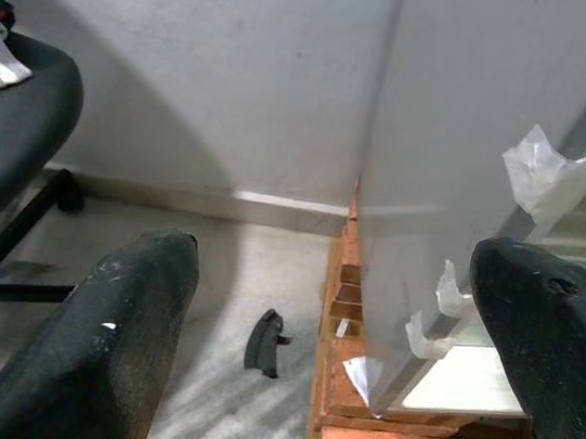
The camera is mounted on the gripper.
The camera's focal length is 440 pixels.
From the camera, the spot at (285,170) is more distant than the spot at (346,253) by twelve centimetres.
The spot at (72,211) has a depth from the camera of ninety-five centimetres.
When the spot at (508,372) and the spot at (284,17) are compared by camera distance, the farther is the spot at (284,17).
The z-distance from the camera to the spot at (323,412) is sixty-two centimetres.
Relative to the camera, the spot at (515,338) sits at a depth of eight centimetres.
